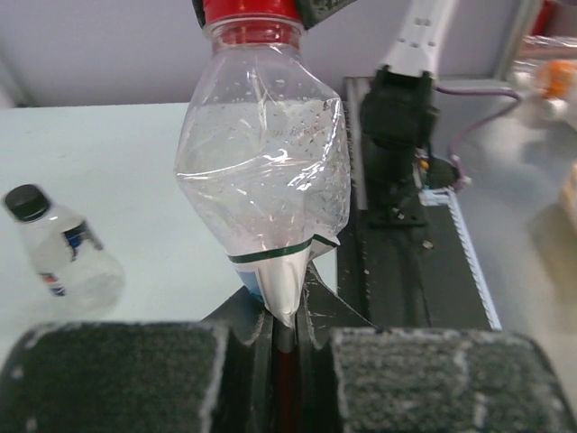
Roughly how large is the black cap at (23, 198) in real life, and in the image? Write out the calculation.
Real size ≈ 3.1 cm
Edge pixels: (14, 188), (40, 217)
Size in pixels = sqrt((40 - 14)^2 + (217 - 188)^2) = 39 px
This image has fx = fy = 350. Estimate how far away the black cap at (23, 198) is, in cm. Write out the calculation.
Distance = focal length * real size / size in pixels = 350 * 3.1 / 39 = 27.8 cm
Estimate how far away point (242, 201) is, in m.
0.089
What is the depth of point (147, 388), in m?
0.031
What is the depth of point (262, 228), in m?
0.088
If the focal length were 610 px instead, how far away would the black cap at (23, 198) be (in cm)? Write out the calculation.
Distance = focal length * real size / size in pixels = 610 * 3.1 / 39 = 48.5 cm
